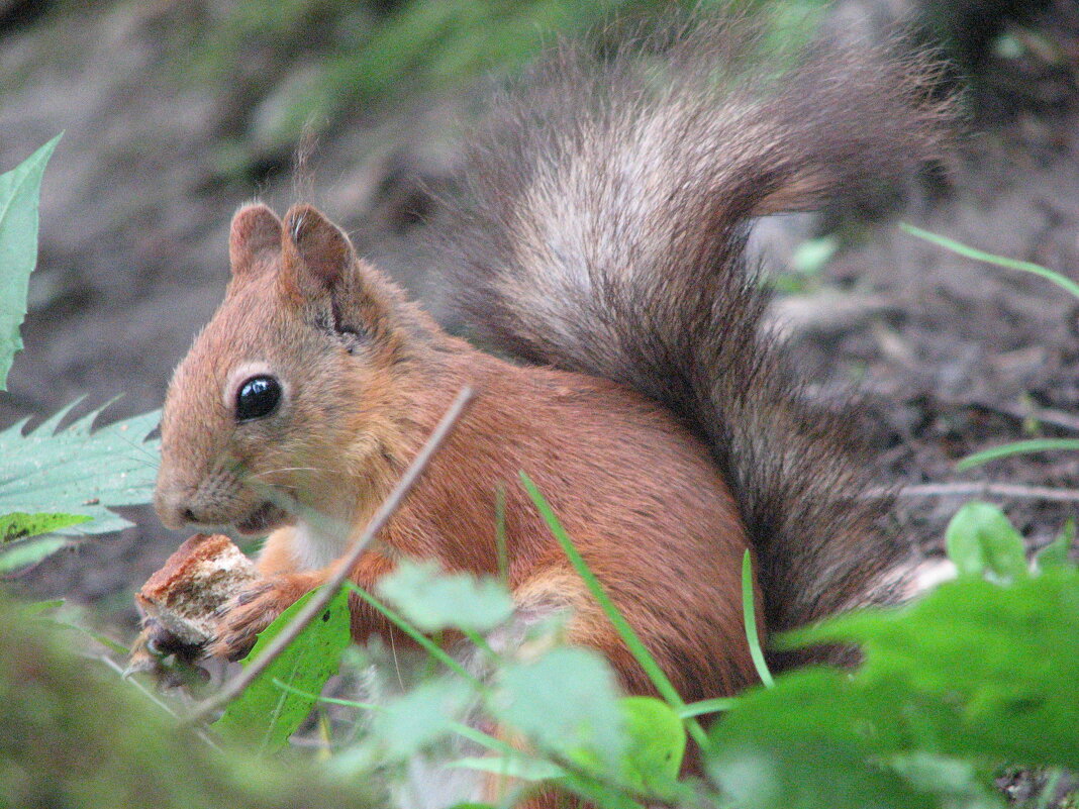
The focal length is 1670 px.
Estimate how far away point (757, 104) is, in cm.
36.6
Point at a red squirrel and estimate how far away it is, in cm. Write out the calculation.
Location: (587, 369)
Edge pixels: (172, 525), (938, 154)
Apparent size = √((938 - 172)² + (525 - 154)²) = 851 px
Real size ≈ 18.5 cm
Depth = focal length × real size / apparent size = 1670 × 18.5 / 851 = 36.3 cm
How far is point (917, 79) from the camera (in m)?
0.366
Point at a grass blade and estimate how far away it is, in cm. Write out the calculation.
Location: (616, 614)
Edge pixels: (521, 474), (707, 747)
Apparent size = √((707 - 521)² + (747 - 474)²) = 330 px
Real size ≈ 5.3 cm
Depth = focal length × real size / apparent size = 1670 × 5.3 / 330 = 26.8 cm
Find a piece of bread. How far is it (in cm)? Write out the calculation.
Location: (195, 587)
Edge pixels: (160, 624), (235, 545)
Apparent size = √((235 - 160)² + (624 - 545)²) = 109 px
Real size ≈ 2.3 cm
Depth = focal length × real size / apparent size = 1670 × 2.3 / 109 = 35.2 cm
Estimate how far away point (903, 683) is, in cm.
23.3
